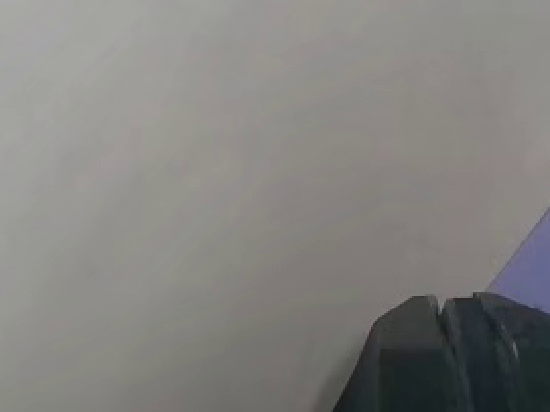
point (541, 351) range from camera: 0.068 meters
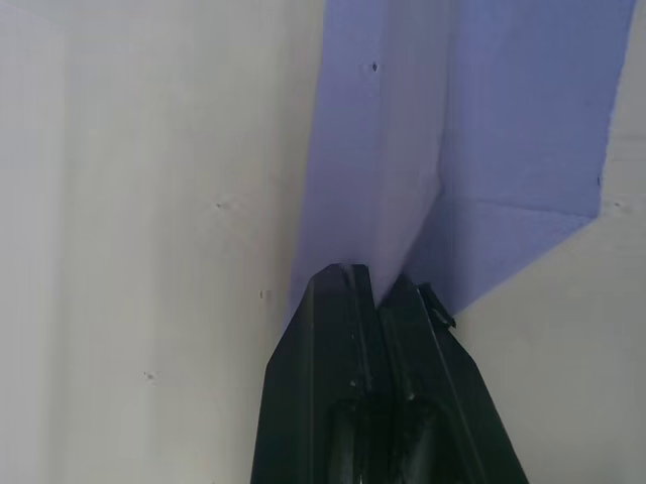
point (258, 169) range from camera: 0.105 meters
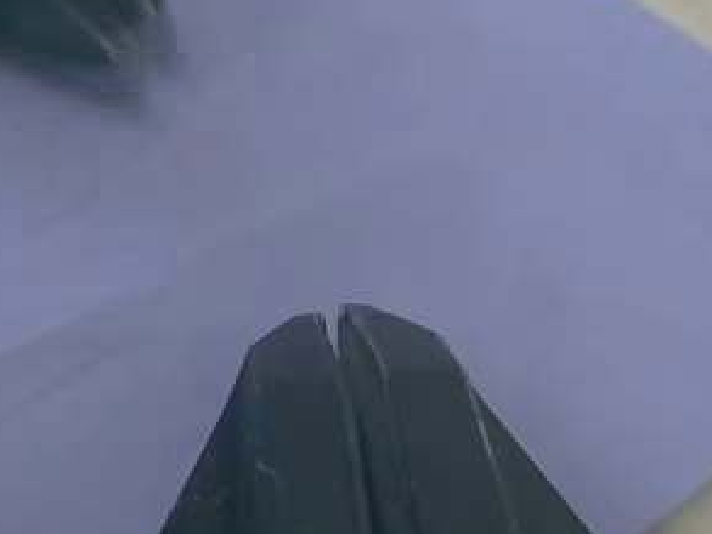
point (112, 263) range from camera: 0.103 meters
